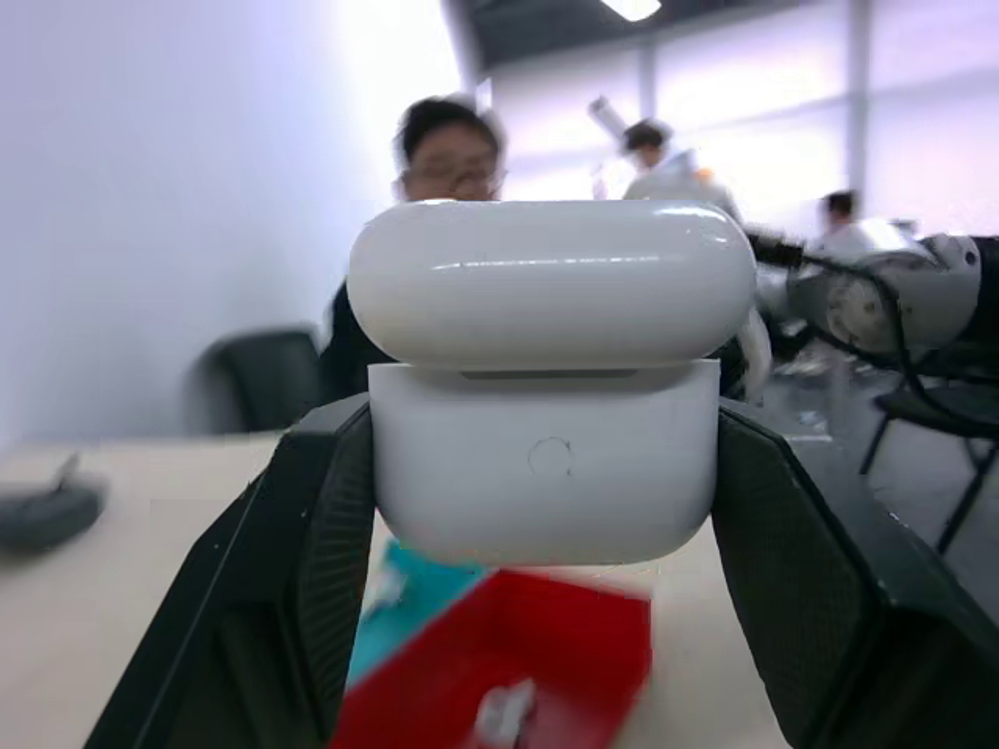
The white case @ (x=550, y=384): how long, in centimeters? Number only. 5
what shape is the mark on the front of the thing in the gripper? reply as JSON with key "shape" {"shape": "circle"}
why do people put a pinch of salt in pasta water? It seasons the pasta as it cooks.
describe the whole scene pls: A black two-finger gripper is holding a glossy white case over a light-colored table with a red open container and something teal on it. Behind the table is a person with glasses, and other people and a robot arm are farther back on the right. The background is blurry, with a plain wall on the left and bright windows.
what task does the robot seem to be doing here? It seems to be picking up a small white case and moving it above the table.
